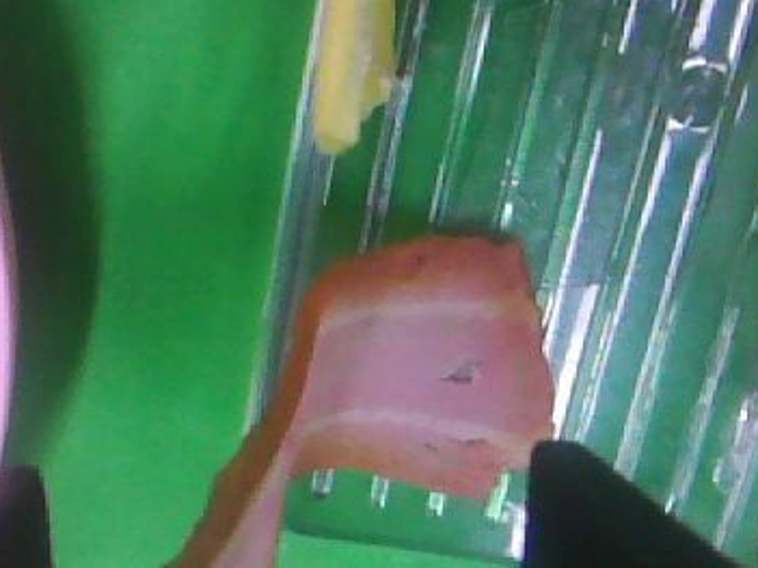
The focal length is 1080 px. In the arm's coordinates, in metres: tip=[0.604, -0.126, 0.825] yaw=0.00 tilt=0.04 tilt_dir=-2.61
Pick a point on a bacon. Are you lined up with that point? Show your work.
Bacon: pixel (420, 376)
Spot straight below the gripper: (274, 382)
Gap right in the picture ≈ 0.026 m
Gap up in the picture ≈ -0.020 m
Picture right, in the arm's axes = (cos(yaw), sin(yaw)) = (cos(0.00), sin(0.00)) = (1.000, 0.000)
Picture up, in the arm's axes = (-sin(yaw), cos(yaw)) = (0.000, 1.000)
Move = gap right × picture right + gap up × picture up = 0.026 × (1.000, 0.000) + (-0.020) × (0.000, 1.000) = (0.026, -0.020) m
New position = tip + move = (0.604, -0.126) + (0.026, -0.020) = (0.630, -0.146) m
Length of the move = √(0.026² + (-0.020)²) = 0.033 m
Lined up (within 0.02 m)? 0.033 ≥ 0.02, so no
